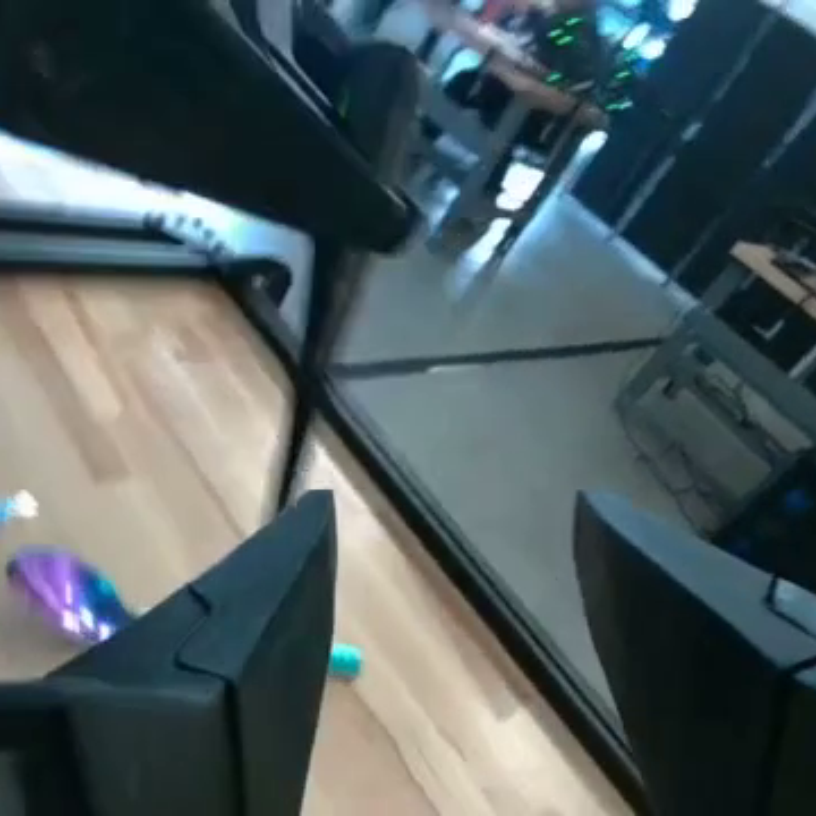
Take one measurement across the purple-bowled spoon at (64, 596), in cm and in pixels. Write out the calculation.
Real span ~ 3.0 cm
Edge pixels: (46, 615), (92, 569)
Span in pixels = sqrt((92 - 46)**2 + (615 - 569)**2) = 65 px
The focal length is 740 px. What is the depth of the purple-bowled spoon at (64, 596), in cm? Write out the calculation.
Depth = focal length * real span / span in pixels = 740 * 3.0 / 65 = 34.2 cm
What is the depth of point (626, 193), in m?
5.01
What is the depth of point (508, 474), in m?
2.37
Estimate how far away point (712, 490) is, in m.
2.98
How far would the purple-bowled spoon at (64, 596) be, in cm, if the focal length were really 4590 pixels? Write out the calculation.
Depth = focal length * real span / span in pixels = 4590 * 3.0 / 65 = 211.8 cm
